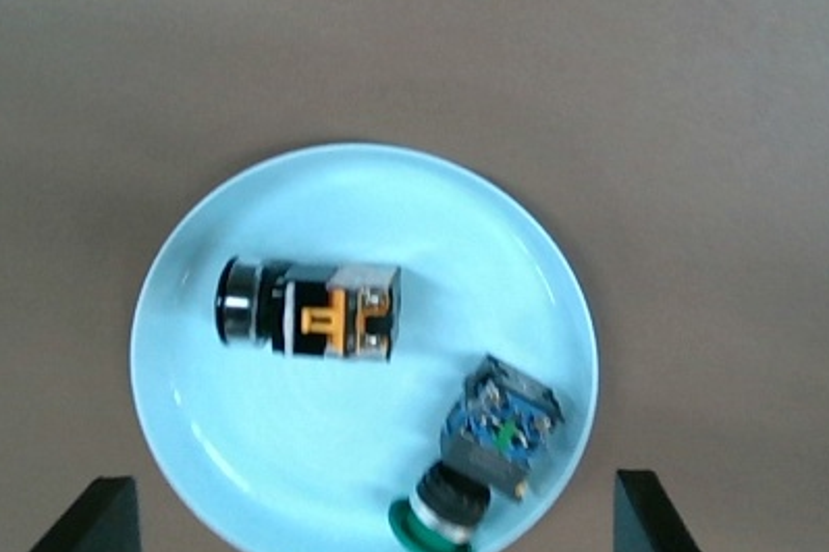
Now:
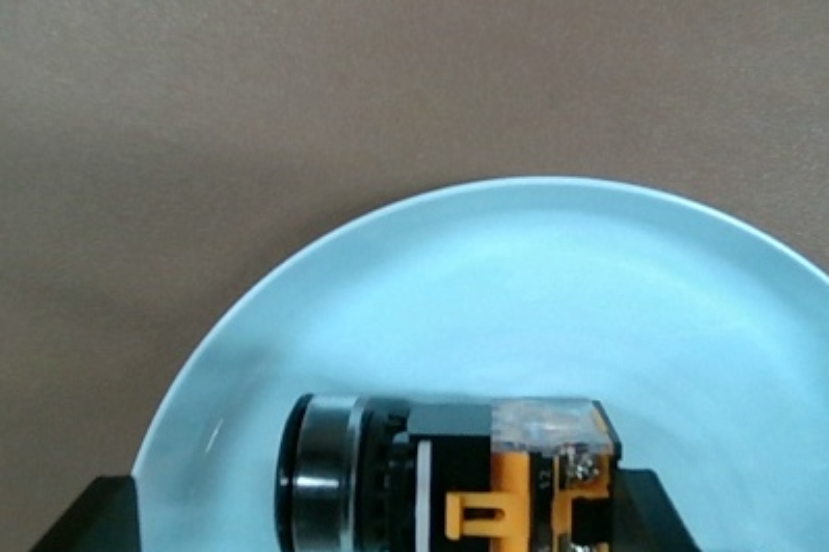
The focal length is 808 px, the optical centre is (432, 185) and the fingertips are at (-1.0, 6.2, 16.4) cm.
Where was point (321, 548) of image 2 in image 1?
[239, 335]
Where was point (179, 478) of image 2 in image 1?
[166, 300]
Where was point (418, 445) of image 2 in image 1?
[287, 284]
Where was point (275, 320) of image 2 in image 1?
[219, 214]
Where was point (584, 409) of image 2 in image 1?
[391, 271]
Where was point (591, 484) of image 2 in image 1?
[377, 309]
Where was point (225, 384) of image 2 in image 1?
[192, 248]
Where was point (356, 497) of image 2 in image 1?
[257, 309]
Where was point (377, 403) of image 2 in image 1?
[272, 262]
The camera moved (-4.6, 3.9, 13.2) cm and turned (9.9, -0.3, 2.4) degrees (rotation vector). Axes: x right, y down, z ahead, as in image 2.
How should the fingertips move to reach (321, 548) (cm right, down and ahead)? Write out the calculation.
Match in image 1: (239, 335)
Lens distortion: small
Without the rotation = (239, 335) rotated by (-9.9, 0.3, -2.4) degrees = (244, 494)
Disparity in x = 244 - 321 = -77 px
Pixels from centre = 244 - 432 = -188 px
Depth = (focal length * move right - pixels from centre * move ahead) / disparity = (808 * (-4.6) - (-188) * 13.2) / (-77) = (-3716.8 - (-2481.6)) / (-77) = -1235.2 / (-77) = 16.0 cm
Right of the camera = (x - centre x) * depth / focal length = (321 - 432) * 16.0 / 808 = -2.2 cm
Down from the camera = (y - centre y) * depth / focal length = (548 - 185) * 16.0 / 808 = 7.2 cm
From the fingertips = (right, down, depth) - fingertips = (-2.2, 7.2, 16.0) - (-1.0, 6.2, 16.4) = (-1.2, 1.0, -0.4) cm
Between the fingers? maybe
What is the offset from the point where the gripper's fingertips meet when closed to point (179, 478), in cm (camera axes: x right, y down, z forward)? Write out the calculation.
Match in image 1: (166, 300)
Lens distortion: small, but there's too little parallax to triangulate reliably
Depth by eye ≈ 17.7 cm
Right of the camera = (x - centre x) * depth / focal length = (179 - 432) * 17.7 / 808 = -5.5 cm
Down from the camera = (y - centre y) * depth / focal length = (478 - 185) * 17.7 / 808 = 6.4 cm
From the fingertips = (right, down, depth) - fingertips = (-5.5, 6.4, 17.7) - (-1.0, 6.2, 16.4) = (-4.5, 0.2, 1.3) cm
Between the fingers? maybe
